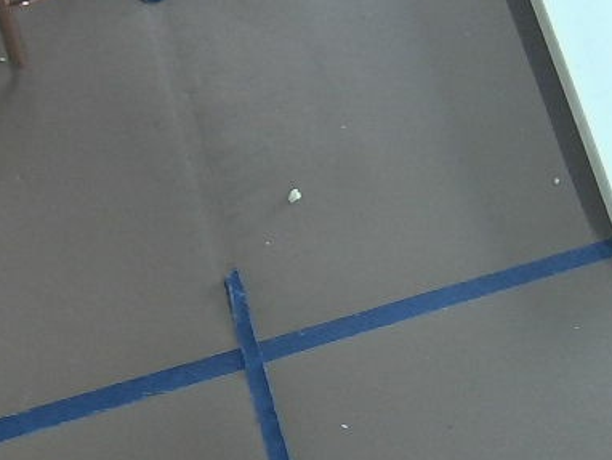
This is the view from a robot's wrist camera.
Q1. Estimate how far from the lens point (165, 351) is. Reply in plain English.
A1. Depth: 32.6 centimetres.

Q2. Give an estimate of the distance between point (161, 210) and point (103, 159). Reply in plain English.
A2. Roughly 3.5 centimetres.

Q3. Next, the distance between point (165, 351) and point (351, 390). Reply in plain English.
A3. Looks like 8.8 centimetres.

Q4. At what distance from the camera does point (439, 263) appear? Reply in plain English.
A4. Depth: 37.5 centimetres.

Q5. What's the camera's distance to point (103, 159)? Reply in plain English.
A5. It's about 33.6 centimetres away.

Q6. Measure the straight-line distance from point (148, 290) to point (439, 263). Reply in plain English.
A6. They're about 14.5 centimetres apart.

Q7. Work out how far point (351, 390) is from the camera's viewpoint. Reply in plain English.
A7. Estimated at 34.8 centimetres.

